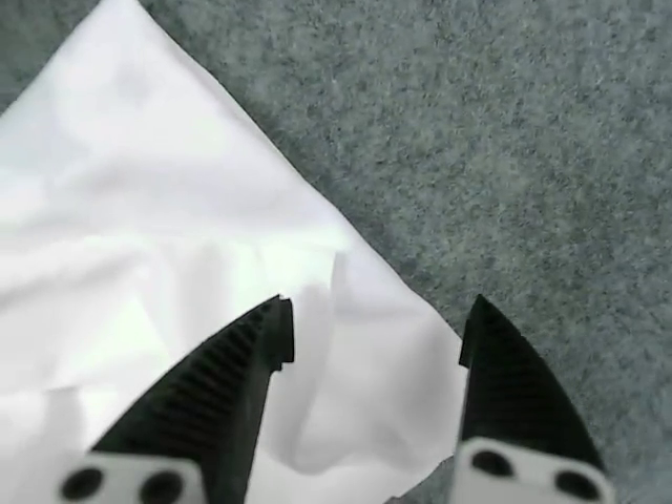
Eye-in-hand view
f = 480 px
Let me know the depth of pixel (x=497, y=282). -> Looks like 180 mm.
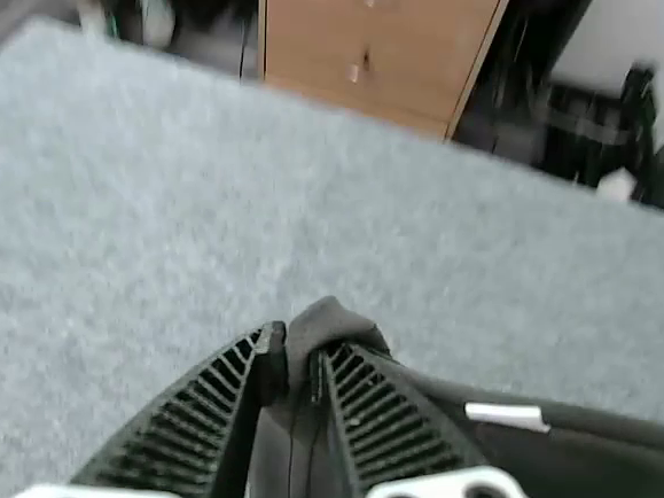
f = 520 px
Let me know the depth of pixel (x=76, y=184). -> Looks like 520 mm.
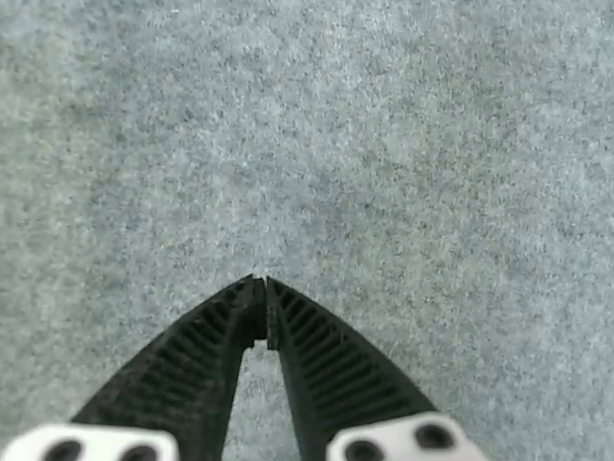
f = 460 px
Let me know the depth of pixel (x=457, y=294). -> Looks like 187 mm.
